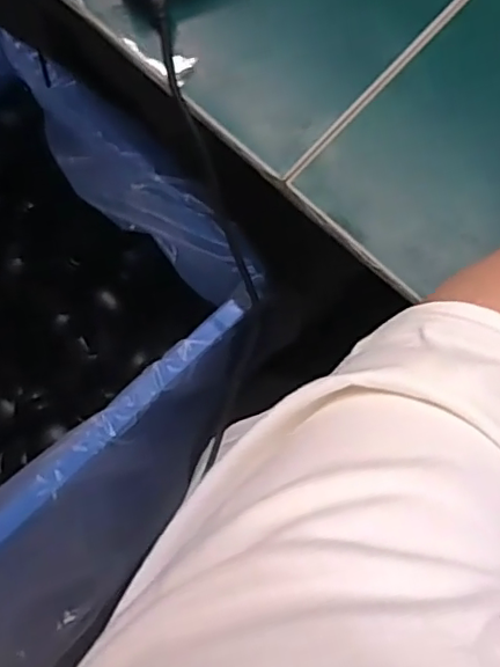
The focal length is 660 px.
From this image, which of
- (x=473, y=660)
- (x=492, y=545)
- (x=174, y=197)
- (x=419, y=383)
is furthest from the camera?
(x=174, y=197)

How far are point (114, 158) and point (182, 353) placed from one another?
0.178 meters

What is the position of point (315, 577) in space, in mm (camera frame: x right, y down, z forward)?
(17, 61, 172)

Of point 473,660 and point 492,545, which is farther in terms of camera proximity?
point 492,545

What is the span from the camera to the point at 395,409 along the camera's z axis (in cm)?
22.9

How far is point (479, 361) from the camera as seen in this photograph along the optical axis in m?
0.240

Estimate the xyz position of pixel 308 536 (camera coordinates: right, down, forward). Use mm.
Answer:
(16, 54, 182)

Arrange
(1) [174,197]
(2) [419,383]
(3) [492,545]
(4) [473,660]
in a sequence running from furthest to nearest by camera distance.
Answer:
(1) [174,197] > (2) [419,383] > (3) [492,545] > (4) [473,660]

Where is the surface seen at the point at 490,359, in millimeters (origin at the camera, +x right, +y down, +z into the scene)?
(89, 9, 242)

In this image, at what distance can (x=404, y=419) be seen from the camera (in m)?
0.227

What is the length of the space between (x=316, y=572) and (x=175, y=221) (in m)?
0.411

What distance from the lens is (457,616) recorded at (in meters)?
0.163

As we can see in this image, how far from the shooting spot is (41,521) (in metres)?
0.618

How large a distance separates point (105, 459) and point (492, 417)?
450 millimetres

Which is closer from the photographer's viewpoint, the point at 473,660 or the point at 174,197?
the point at 473,660

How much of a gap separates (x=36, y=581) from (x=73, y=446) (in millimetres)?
183

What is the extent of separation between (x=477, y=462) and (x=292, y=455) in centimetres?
6.2

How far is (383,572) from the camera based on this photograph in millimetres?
174

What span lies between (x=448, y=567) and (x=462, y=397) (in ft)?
0.222

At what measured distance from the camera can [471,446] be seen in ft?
0.722

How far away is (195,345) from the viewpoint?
0.505m

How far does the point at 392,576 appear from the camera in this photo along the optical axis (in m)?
0.174
